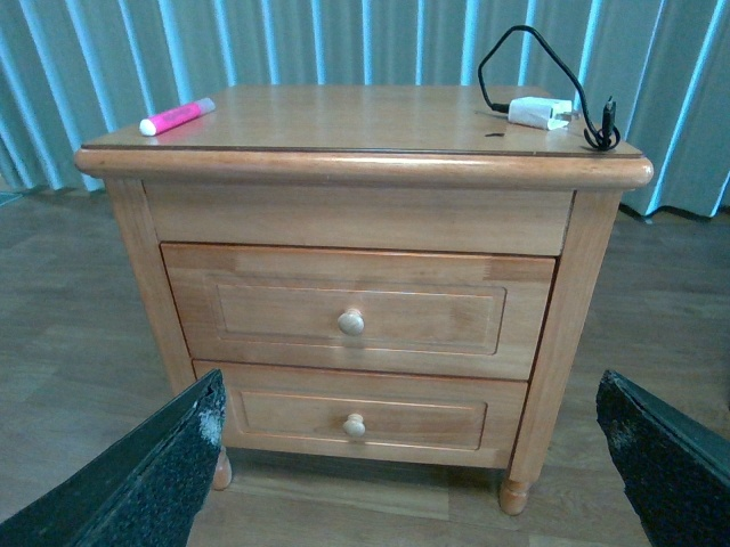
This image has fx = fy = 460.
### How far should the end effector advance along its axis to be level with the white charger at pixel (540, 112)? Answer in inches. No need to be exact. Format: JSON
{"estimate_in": 14}

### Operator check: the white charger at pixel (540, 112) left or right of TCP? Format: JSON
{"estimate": "right"}

